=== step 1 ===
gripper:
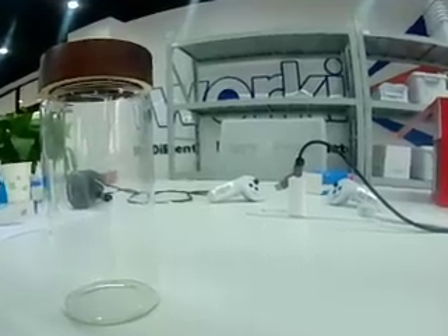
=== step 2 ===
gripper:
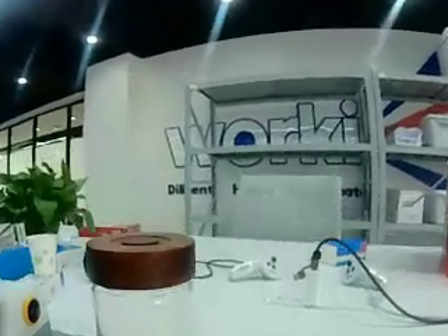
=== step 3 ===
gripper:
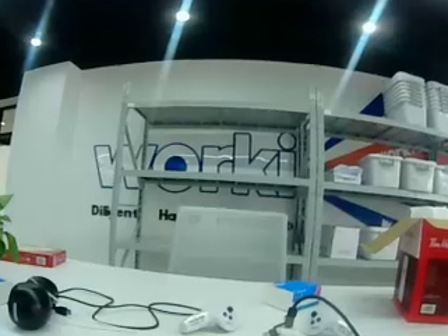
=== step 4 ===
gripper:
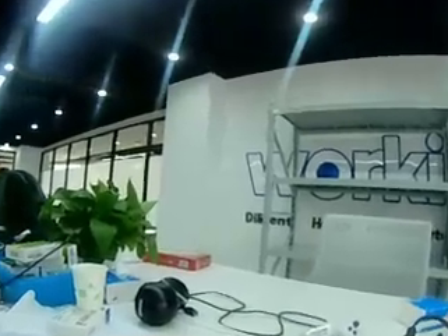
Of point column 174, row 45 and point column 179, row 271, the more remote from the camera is point column 174, row 45.
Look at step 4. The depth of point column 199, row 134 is 327.2cm.
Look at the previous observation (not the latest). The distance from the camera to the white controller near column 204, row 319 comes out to 51.6cm.
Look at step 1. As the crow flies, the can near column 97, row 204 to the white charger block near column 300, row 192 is 38.0cm.
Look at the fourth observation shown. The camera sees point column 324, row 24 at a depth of 240.1cm.
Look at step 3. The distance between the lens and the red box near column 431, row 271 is 56.8cm.
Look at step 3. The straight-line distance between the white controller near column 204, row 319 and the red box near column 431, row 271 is 56.4cm.
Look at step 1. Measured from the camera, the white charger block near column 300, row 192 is 47.8cm away.
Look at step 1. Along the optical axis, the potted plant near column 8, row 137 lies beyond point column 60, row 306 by 47.2cm.
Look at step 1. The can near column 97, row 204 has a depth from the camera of 15.4cm.
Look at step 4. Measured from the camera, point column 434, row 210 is 196.8cm away.
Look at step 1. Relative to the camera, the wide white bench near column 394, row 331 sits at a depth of 14.5cm.
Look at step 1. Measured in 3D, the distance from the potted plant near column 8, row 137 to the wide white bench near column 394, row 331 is 87.3cm.
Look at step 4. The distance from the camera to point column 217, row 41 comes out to 294.2cm.
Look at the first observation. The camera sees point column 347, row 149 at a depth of 247.2cm.
